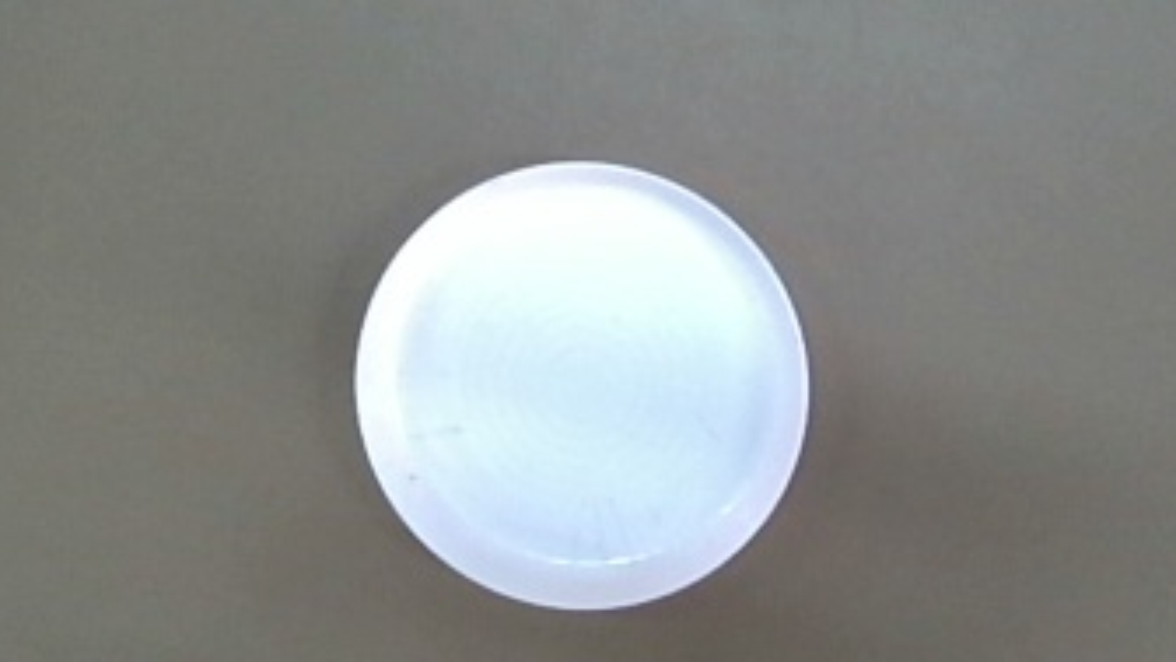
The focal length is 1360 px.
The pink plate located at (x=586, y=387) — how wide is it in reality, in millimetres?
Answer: Approximately 184 millimetres.
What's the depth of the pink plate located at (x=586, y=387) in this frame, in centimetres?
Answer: Maybe 56.2 centimetres.
